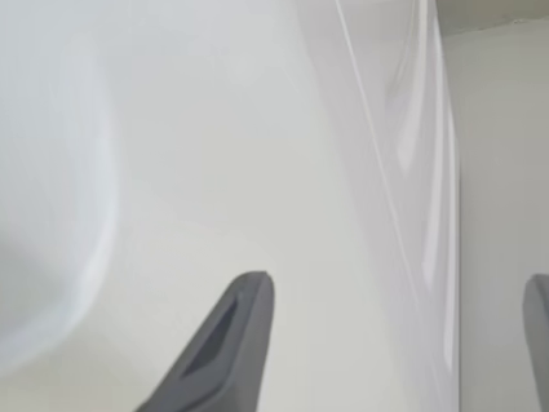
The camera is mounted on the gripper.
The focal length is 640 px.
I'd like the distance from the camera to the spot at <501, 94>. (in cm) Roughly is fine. The spot at <501, 94> sits about 83 cm away.
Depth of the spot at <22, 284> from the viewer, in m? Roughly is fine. 0.34 m or so.
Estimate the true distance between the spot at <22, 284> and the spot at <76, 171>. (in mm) Roughly 95 mm in a straight line.
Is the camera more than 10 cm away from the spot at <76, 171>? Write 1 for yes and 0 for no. 1
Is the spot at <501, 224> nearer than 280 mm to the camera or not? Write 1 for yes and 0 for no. 0
